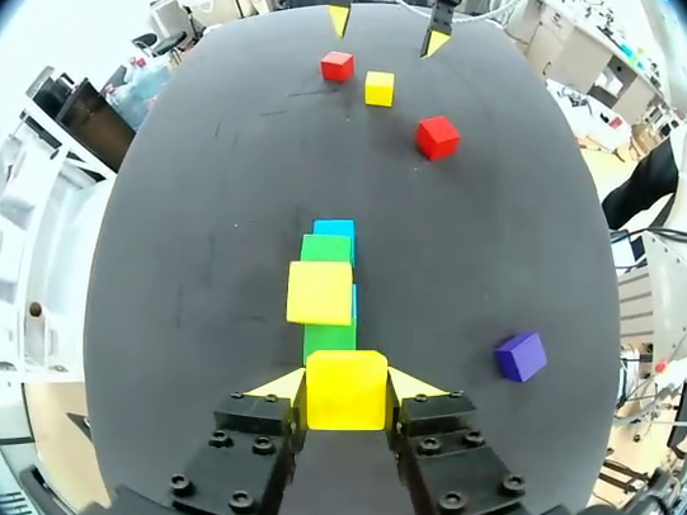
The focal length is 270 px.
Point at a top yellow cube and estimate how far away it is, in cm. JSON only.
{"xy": [320, 284], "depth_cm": 13.1}
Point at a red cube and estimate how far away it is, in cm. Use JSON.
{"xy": [438, 137], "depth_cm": 21.7}
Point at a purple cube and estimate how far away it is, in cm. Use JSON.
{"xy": [520, 357], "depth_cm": 16.8}
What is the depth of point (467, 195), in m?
0.23
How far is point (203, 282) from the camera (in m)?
0.23
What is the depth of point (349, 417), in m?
0.09
